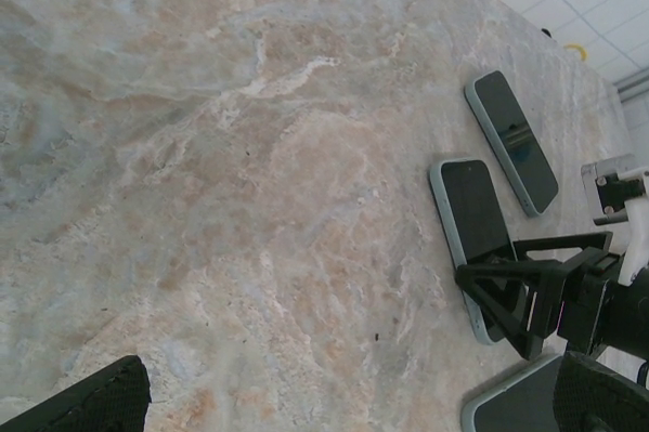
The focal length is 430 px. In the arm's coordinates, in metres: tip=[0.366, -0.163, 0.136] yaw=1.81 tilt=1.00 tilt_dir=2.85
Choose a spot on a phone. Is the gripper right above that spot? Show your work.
Phone: pixel (490, 94)
Spot straight below the gripper: (174, 379)
Offset right in the picture ≈ 0.262 m
Offset up in the picture ≈ 0.261 m
Picture right, in the arm's axes = (cos(yaw), sin(yaw)) = (cos(1.81), sin(1.81)) = (-0.237, 0.972)
Picture up, in the arm's axes = (-sin(yaw), cos(yaw)) = (-0.972, -0.237)
Move = offset right · picture right + offset up · picture up = 0.262 · (-0.237, 0.972) + 0.261 · (-0.972, -0.237) = (-0.316, 0.193) m
Goal = tip + move = (0.366, -0.163) + (-0.316, 0.193) = (0.050, 0.030) m
Length of the move = √((-0.316)² + 0.193²) = 0.370 m
Lined up (within 0.02 m)? 0.370 ≥ 0.02, so no
